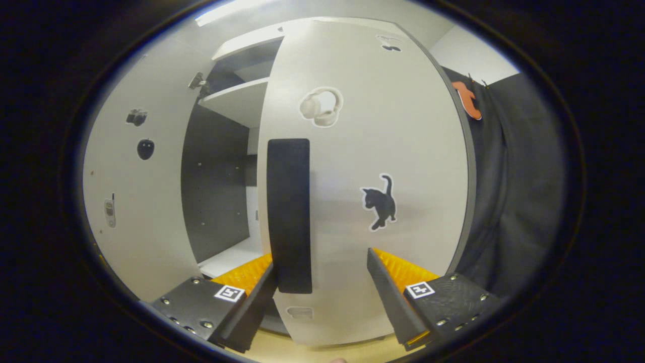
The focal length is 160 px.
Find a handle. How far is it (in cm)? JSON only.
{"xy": [288, 217], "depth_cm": 11.6}
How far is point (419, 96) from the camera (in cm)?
13.5
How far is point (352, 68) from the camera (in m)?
0.139
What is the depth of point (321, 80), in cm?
14.2
